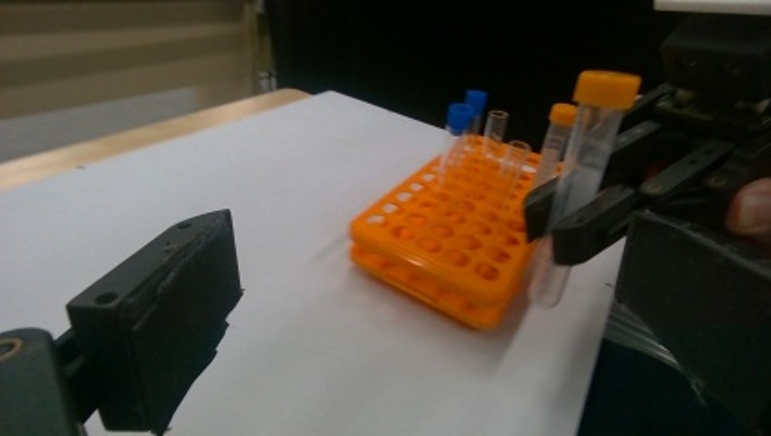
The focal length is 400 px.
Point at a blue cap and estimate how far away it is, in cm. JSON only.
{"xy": [459, 111], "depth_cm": 29.1}
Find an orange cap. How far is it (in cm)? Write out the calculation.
Position in the image: (606, 88)
Opposite edges: (603, 105), (609, 71)
Apparent size = √((609 - 603)² + (105 - 71)²) = 35 px
True size ≈ 1.3 cm
Depth = focal length · true size / apparent size = 400 · 1.3 / 35 = 14.9 cm
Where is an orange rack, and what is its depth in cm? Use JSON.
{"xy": [437, 237], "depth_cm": 29.5}
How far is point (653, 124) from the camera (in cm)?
20.5
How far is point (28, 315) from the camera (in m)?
0.259
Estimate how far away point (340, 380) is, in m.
0.244
